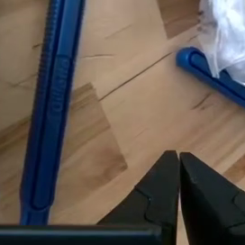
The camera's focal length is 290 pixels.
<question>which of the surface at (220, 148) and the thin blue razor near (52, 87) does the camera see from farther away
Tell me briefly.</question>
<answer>the surface at (220, 148)</answer>
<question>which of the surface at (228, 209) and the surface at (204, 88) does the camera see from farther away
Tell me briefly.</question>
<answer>the surface at (204, 88)</answer>
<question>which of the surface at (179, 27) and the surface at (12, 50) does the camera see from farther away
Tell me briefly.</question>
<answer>the surface at (179, 27)</answer>
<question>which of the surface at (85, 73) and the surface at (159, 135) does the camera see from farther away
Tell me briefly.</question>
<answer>the surface at (159, 135)</answer>
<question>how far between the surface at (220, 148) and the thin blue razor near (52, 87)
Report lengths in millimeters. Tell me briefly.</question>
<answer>My estimate is 120 millimetres.</answer>
